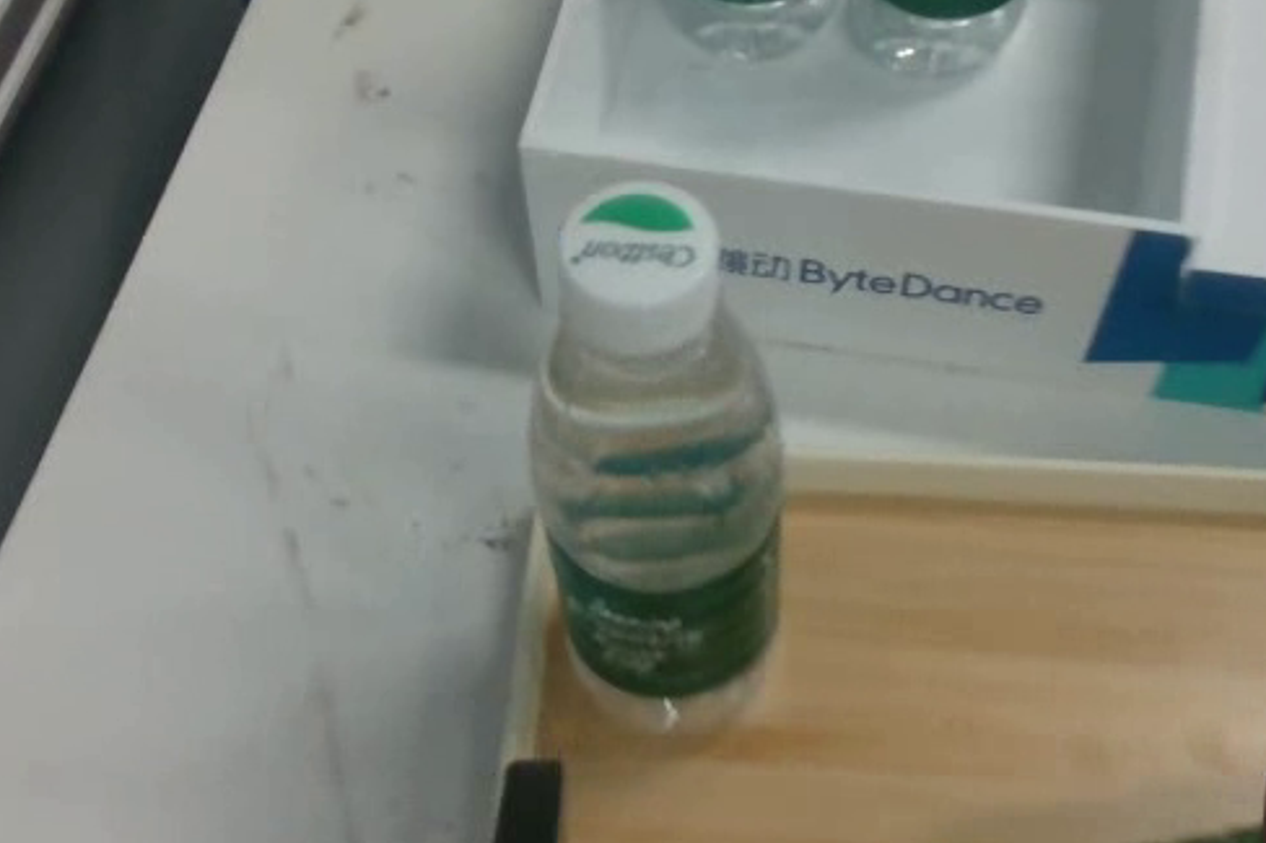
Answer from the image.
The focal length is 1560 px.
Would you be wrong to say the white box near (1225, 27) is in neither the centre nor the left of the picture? No
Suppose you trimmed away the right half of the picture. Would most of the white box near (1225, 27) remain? No
